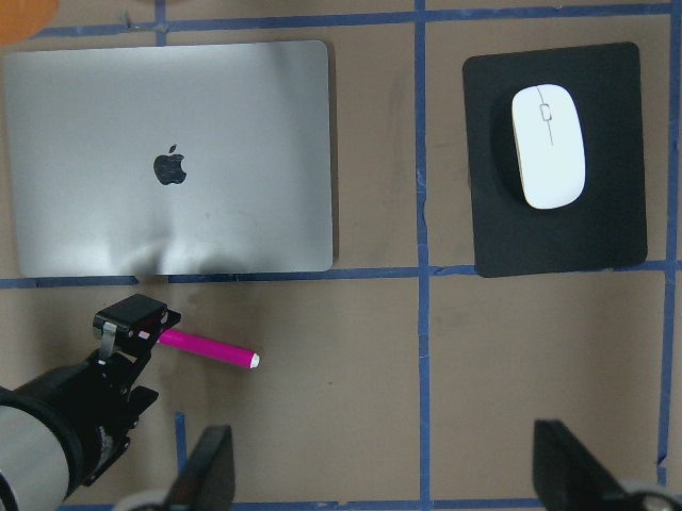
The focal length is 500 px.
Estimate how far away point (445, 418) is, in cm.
49.7
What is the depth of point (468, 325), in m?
0.487
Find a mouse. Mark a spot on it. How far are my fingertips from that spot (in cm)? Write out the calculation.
Where the fingertips would meet: at (379, 433), depth ~ 16.0 cm
Mouse: at (548, 133), depth ~ 44.3 cm
Forward = object depth - fingertip depth = 44.3 - 16.0 = 28.3 cm
Right of the fingertips ~ 17.2 cm
Down from the fingertips ~ -16.7 cm
Distance = sqrt(forward**2 + right**2 + down**2) = sqrt(28.3**2 + 17.2**2 + (-16.7)**2) = 37.1 cm
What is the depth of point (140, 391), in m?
0.385
